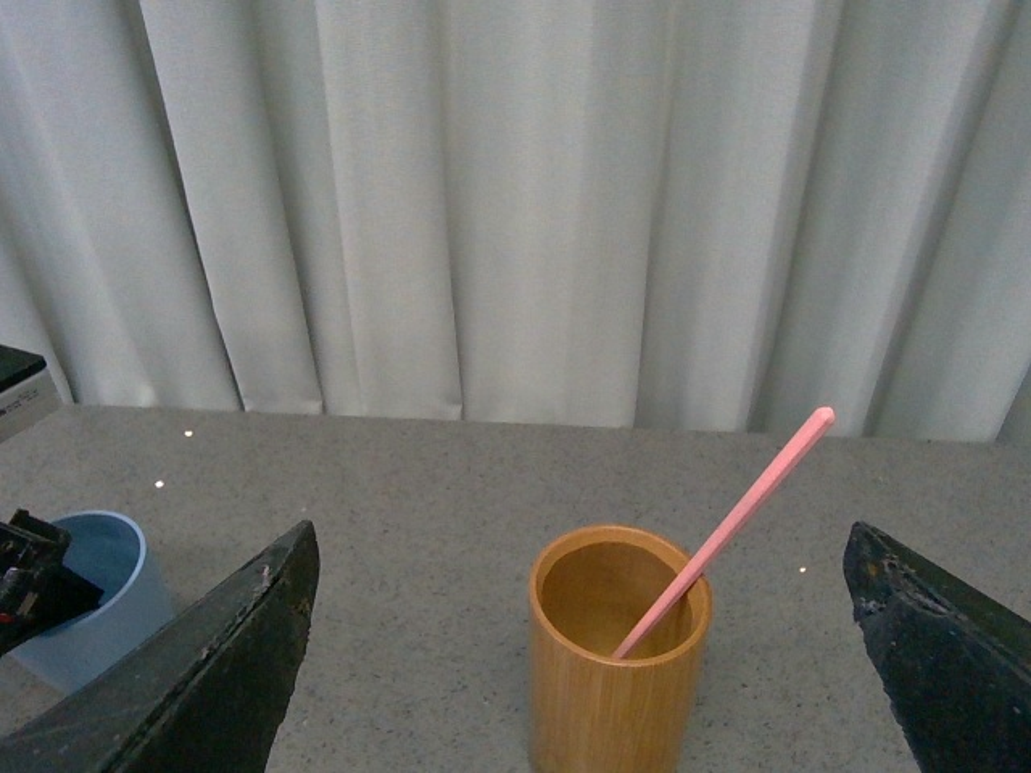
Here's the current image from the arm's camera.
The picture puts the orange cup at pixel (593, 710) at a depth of 0.278 meters.
